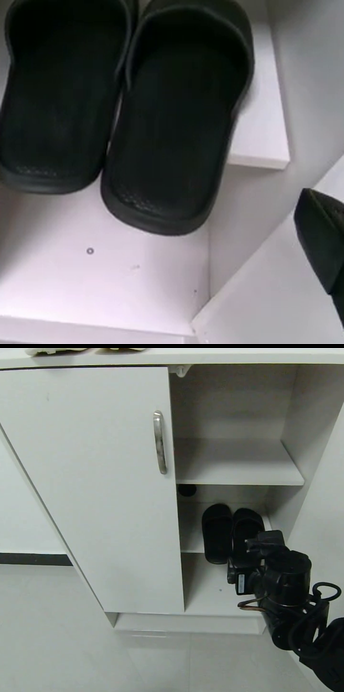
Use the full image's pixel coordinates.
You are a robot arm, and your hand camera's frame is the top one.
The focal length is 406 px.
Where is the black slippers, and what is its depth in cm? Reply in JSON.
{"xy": [61, 100], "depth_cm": 24.8}
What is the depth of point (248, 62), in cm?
26.0
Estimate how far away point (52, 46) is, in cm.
25.7
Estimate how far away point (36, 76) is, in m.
0.251
